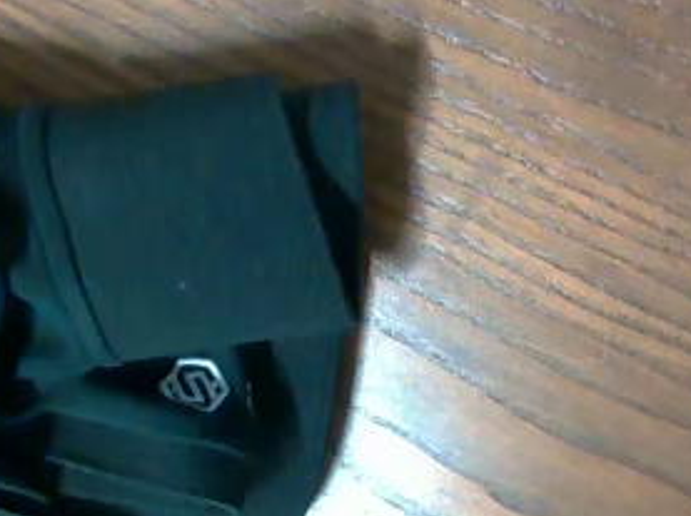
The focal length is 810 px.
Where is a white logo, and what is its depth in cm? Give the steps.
Location: (193, 387)
Endpoints: (160, 385), (225, 385)
Apparent span = 225 - 160 = 65 px
True span ≈ 1.8 cm
Distance = focal length * true span / apparent span = 810 * 1.8 / 65 = 22.4 cm
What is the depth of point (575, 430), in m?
0.225
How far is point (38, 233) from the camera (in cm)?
19.5
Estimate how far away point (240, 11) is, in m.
0.211
